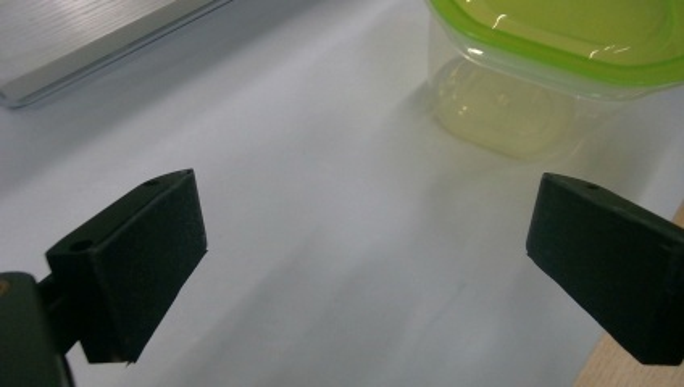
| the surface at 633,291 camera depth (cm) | 6.6 |
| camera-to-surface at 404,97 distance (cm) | 17.9 |
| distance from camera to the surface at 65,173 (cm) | 15.5 |
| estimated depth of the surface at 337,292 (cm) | 12.9 |
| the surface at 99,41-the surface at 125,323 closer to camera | surface at 125,323 |
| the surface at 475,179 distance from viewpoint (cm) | 15.4 |
